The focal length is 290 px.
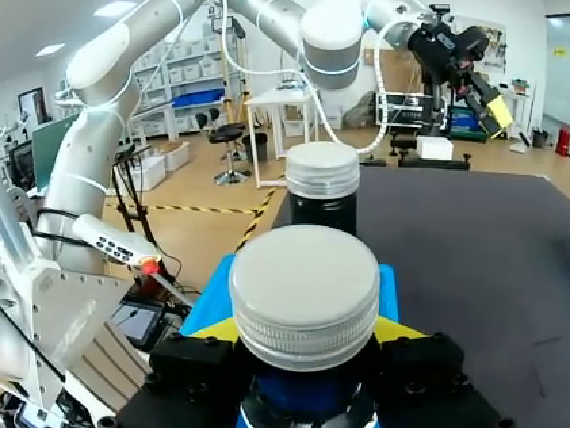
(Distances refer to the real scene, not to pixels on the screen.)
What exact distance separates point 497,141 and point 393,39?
4.04 meters

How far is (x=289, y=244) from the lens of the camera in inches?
3.36

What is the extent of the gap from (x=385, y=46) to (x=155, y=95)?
375.5 centimetres

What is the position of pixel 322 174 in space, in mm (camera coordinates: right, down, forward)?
(18, -20, 139)

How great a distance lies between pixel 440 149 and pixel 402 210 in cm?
213.4

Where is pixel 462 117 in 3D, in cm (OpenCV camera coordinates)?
(239.0, -134.8, 321.7)

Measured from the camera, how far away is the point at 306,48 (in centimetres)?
41.0

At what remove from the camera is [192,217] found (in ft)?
6.80

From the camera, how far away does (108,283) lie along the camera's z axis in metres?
0.41

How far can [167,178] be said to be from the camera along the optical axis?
283.8 cm

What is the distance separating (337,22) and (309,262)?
427 mm

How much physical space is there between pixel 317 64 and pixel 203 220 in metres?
1.74

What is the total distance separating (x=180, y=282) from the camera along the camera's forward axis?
1.48 metres

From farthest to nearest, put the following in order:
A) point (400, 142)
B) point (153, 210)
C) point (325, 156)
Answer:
point (400, 142) > point (153, 210) > point (325, 156)

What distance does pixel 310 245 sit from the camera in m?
0.08

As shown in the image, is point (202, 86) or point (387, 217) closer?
point (387, 217)

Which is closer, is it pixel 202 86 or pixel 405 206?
pixel 405 206

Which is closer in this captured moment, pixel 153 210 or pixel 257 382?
pixel 257 382

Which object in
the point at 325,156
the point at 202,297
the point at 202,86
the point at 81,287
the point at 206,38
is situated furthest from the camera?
the point at 202,86

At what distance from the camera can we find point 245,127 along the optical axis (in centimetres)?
260.7

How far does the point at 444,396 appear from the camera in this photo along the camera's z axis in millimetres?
57

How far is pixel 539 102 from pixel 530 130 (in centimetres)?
66.0

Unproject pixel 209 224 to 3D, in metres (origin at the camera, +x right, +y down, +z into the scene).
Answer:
(-0.536, 0.071, 1.978)
